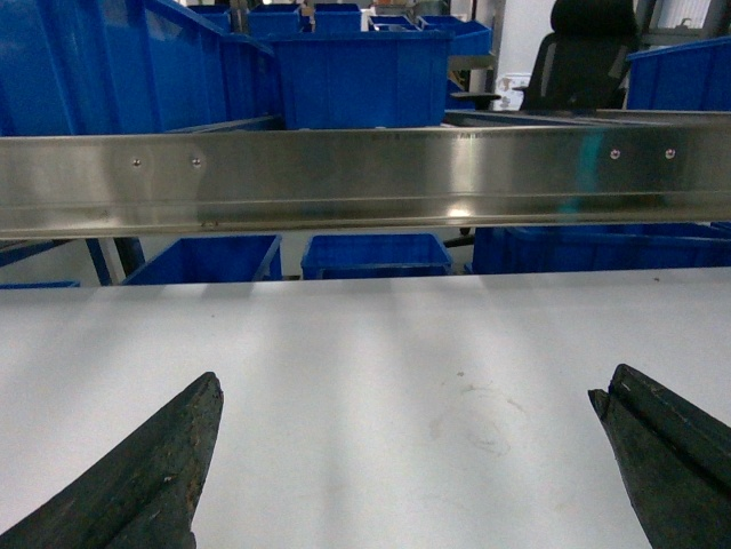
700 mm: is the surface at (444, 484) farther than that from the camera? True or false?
False
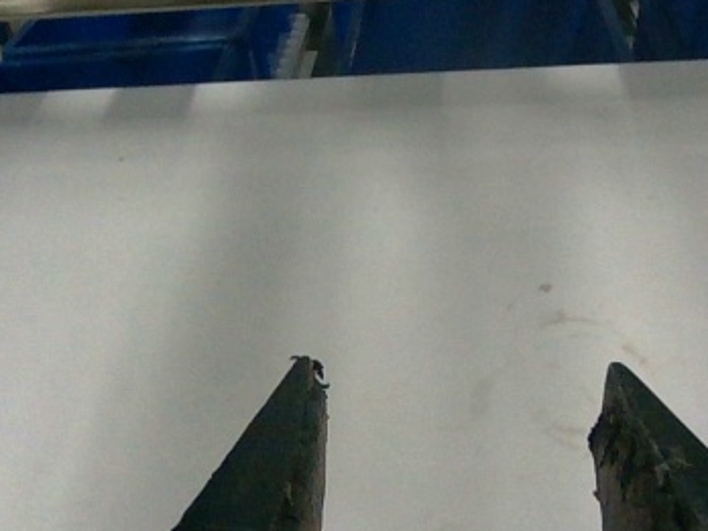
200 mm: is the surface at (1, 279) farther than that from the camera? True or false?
True
